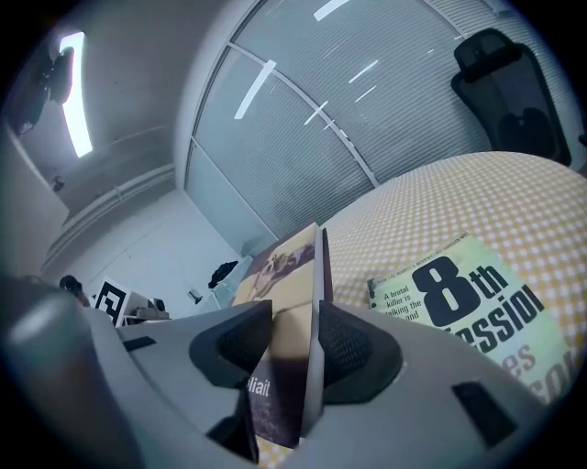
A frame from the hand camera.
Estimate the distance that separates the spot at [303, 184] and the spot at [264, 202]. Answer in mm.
464 millimetres.
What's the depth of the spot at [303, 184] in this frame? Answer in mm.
1038 millimetres.
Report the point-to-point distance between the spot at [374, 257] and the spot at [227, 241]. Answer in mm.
2282 millimetres.
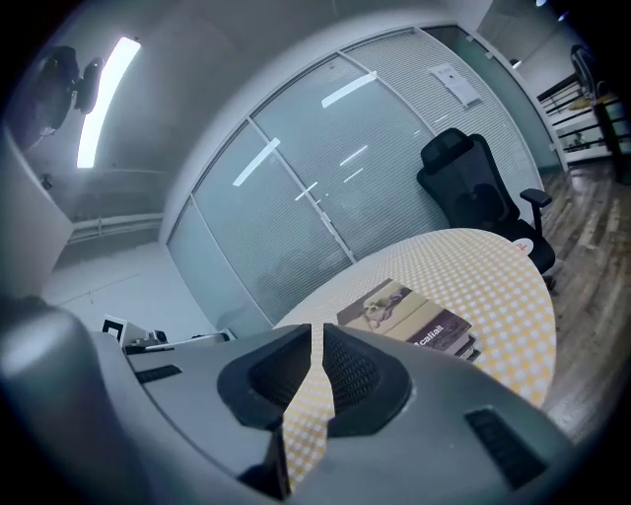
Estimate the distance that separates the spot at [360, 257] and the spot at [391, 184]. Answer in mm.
591 millimetres.
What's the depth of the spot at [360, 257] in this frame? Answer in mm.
1127 millimetres.
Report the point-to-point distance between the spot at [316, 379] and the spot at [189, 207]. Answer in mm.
2120 millimetres.
